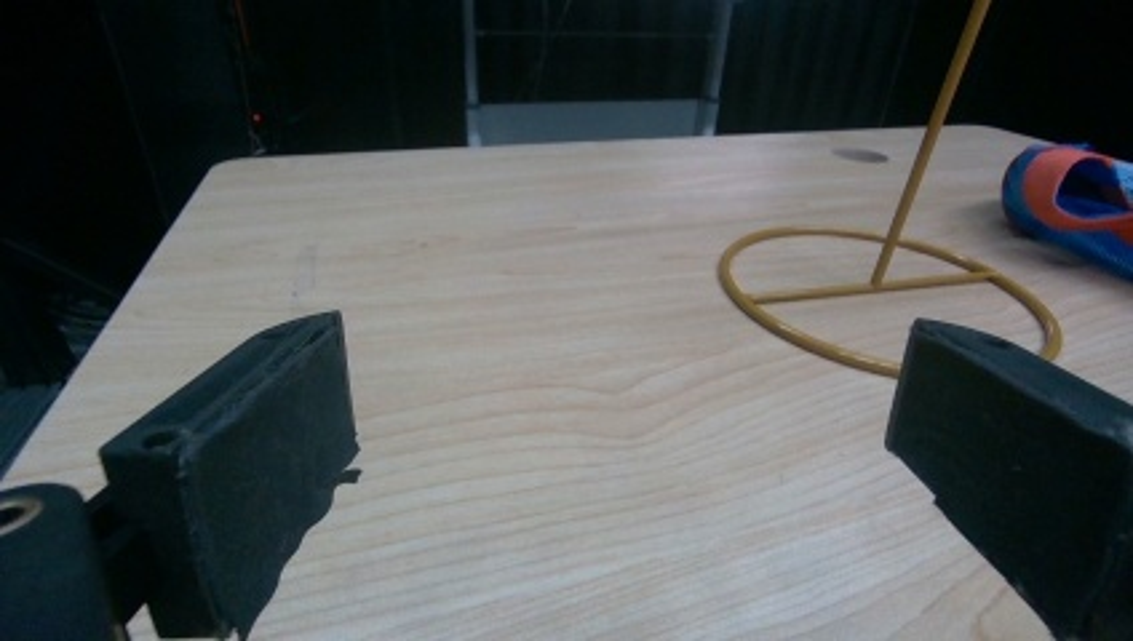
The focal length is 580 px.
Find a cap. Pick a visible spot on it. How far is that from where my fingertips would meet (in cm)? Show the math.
Where the fingertips would meet: at (616, 359), depth: about 11.4 cm
Cap: at (1070, 201), depth: about 36.2 cm
Ahead = object depth - fingertip depth = 36.2 - 11.4 = 24.8 cm
Right of the fingertips: about 30.7 cm
Down from the fingertips: about -8.3 cm
Total distance = sqrt(ahead^2 + right^2 + down^2) = sqrt(24.8^2 + 30.7^2 + (-8.3)^2) = 40.3 cm
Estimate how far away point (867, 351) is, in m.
0.255
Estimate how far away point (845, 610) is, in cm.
14.9
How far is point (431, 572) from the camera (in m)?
0.156
